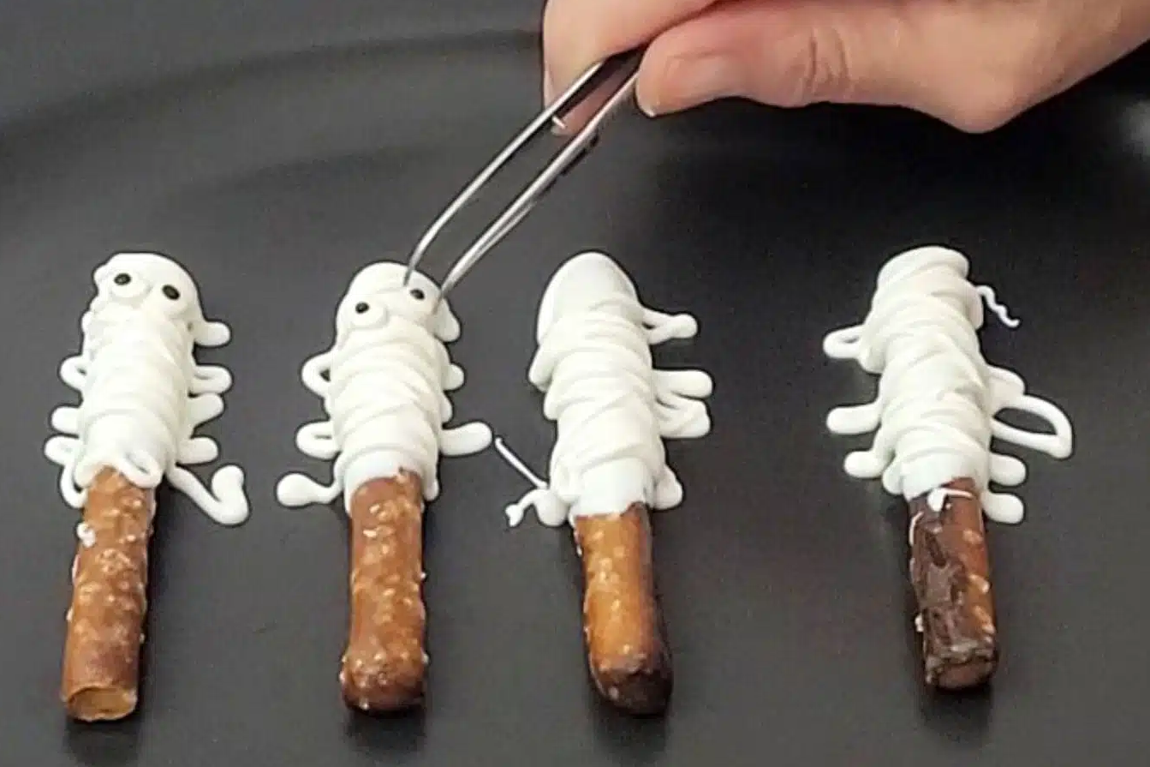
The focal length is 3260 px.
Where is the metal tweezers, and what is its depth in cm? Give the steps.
Position in the image: (546, 175)
Opposite edges: (408, 280), (641, 49)
Apparent span = sqrt((641 - 408)**2 + (280 - 49)**2) = 328 px
Actual span ~ 6.1 cm
Distance from the camera = focal length * actual span / apparent span = 3260 * 6.1 / 328 = 60.6 cm
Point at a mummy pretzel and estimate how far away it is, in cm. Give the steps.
Position in the image: (133, 462)
Opposite edges: (98, 716), (160, 257)
Apparent span = sqrt((160 - 98)**2 + (716 - 257)**2) = 463 px
Actual span ~ 8.2 cm
Distance from the camera = focal length * actual span / apparent span = 3260 * 8.2 / 463 = 57.7 cm
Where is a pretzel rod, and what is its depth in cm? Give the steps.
Position in the image: (109, 601)
Opposite edges: (96, 719), (122, 475)
Apparent span = sqrt((122 - 96)**2 + (719 - 475)**2) = 245 px
Actual span ~ 4.1 cm
Distance from the camera = focal length * actual span / apparent span = 3260 * 4.1 / 245 = 54.6 cm
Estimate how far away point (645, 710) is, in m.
0.544
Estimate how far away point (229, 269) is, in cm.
61.9
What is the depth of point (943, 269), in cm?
60.9
